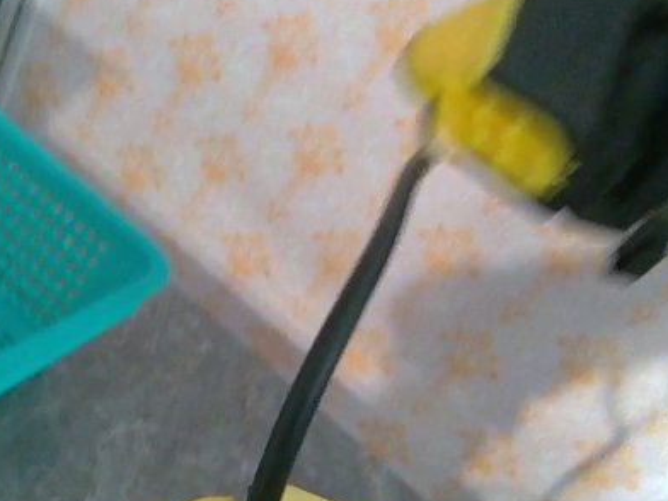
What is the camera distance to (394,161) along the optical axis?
0.572 metres

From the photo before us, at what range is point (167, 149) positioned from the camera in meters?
0.637

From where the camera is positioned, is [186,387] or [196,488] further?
[186,387]

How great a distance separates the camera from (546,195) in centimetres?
22.3

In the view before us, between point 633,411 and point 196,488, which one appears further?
point 633,411

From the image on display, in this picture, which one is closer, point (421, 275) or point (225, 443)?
point (225, 443)

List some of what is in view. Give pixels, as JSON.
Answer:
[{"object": "black cable", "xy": [329, 360]}]

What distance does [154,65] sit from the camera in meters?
0.618

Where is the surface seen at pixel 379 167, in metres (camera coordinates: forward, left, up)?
(0.578, -0.036, 0.069)

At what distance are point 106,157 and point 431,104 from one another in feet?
1.665

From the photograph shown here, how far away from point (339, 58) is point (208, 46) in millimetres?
123

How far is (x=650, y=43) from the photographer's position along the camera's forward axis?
0.211 m

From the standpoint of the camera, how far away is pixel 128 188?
66.2cm

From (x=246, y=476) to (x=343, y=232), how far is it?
233 mm

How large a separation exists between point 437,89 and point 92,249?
0.288m

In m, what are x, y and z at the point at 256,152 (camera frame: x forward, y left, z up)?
(0.608, 0.071, 0.089)

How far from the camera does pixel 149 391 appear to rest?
0.475m

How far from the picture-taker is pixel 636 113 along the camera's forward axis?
0.199 metres
